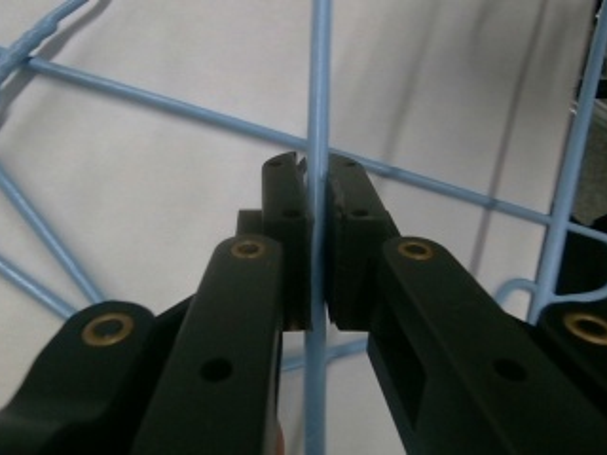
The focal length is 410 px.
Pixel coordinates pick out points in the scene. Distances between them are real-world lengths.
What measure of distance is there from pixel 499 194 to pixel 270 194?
5.91 inches

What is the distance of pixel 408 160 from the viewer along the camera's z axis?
0.634 feet

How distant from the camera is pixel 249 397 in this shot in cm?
4.8

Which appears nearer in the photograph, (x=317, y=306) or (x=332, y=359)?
(x=317, y=306)

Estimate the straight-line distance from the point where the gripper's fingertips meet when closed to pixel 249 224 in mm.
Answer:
18

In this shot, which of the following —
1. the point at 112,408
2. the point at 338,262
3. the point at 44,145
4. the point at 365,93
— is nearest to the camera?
the point at 112,408

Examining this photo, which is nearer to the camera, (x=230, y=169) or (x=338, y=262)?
(x=338, y=262)

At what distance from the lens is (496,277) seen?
0.191 m

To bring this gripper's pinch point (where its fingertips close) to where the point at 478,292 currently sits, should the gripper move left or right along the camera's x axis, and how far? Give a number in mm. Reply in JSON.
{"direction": "right", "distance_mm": 29}

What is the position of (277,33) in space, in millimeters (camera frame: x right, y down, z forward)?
(-12, -90, 189)

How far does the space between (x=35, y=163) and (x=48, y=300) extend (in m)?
0.049

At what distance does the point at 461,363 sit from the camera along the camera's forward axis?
2.14 inches

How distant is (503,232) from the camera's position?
20.0 cm

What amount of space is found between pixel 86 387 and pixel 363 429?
5.00 inches

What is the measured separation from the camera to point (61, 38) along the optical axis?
15.5 cm

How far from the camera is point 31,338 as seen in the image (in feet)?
0.416

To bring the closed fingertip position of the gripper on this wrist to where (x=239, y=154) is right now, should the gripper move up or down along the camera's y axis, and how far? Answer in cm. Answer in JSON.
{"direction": "up", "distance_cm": 2.5}

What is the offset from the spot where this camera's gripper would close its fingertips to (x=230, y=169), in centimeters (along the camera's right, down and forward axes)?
(-2.9, -1.9, 5.6)

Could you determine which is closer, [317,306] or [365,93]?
[317,306]

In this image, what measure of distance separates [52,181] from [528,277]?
206 mm

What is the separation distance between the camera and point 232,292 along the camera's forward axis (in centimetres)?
6.6

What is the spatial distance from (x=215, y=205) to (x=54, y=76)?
78mm

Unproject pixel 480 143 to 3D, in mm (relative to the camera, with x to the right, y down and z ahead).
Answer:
(89, -42, 210)

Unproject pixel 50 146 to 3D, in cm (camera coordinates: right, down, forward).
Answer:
(-9.1, -2.9, 14.4)

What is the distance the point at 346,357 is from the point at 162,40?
14.9 centimetres

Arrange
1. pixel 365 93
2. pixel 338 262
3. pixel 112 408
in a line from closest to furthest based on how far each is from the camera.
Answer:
pixel 112 408 < pixel 338 262 < pixel 365 93

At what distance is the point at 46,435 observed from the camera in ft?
0.132
